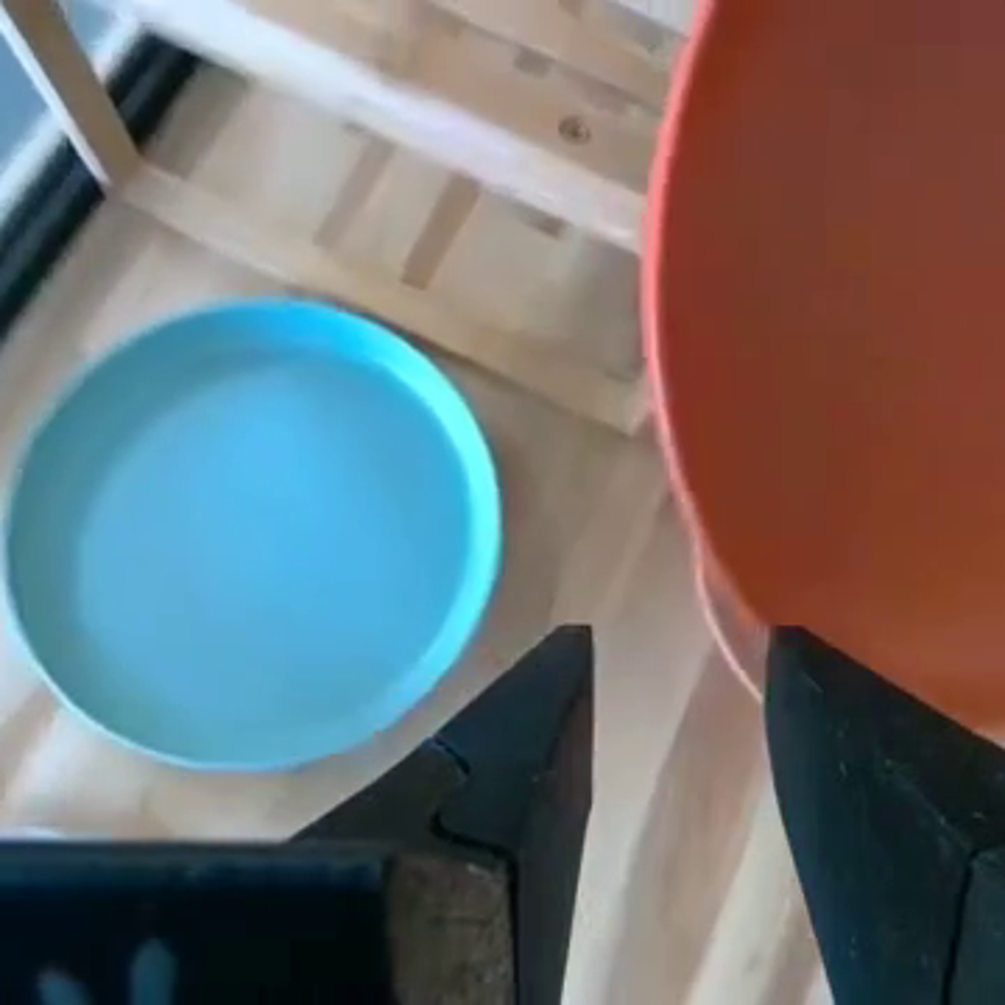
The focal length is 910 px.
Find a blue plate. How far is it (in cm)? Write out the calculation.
Pixel: (252, 540)
Edge pixels: (47, 674), (459, 400)
Apparent size = √((459 − 47)² + (674 − 400)²) = 495 px
Actual size ≈ 18.7 cm
Depth = focal length × actual size ÷ apparent size = 910 × 18.7 ÷ 495 = 34.4 cm
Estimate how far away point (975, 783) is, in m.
0.068
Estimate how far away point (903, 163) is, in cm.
17.9
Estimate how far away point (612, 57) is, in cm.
25.0
